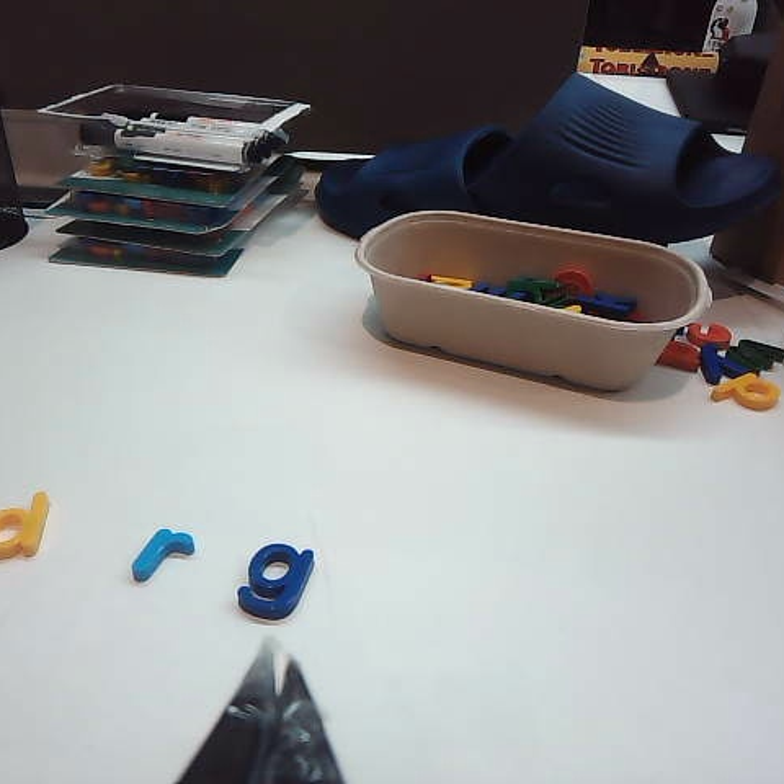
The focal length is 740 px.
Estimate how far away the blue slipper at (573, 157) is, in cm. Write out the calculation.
Real size: about 26.5 cm
Endpoints: (382, 154), (774, 162)
Apparent size = sqrt((774 - 382)^2 + (162 - 154)^2) = 392 px
Distance = focal length * real size / apparent size = 740 * 26.5 / 392 = 50.0 cm
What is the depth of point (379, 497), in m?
0.326
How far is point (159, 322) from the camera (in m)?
0.457
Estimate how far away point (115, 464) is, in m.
0.343
